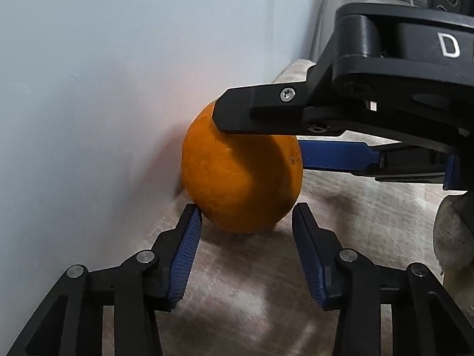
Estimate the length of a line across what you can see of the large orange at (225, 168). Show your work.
Actual size ≈ 6.0 cm
Endpoints: (182, 150), (296, 198)
Size in the image = √((296 − 182)² + (198 − 150)²) = 124 px
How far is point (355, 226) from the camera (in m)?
0.158
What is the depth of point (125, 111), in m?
0.089
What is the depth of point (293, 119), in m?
0.079
